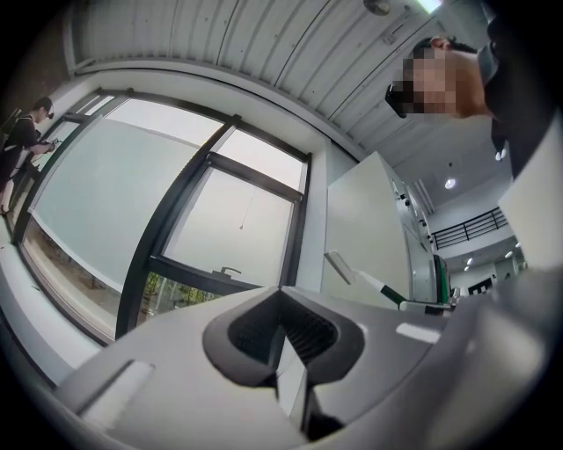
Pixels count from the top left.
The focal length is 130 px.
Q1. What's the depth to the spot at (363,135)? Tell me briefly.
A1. I'd estimate 131.9 centimetres.

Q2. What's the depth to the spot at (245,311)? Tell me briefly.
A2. I'd estimate 6.5 centimetres.

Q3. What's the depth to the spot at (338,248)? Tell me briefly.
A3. I'd estimate 63.4 centimetres.

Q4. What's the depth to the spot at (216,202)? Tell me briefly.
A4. I'd estimate 86.6 centimetres.

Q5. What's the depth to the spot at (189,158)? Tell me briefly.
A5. I'd estimate 84.6 centimetres.

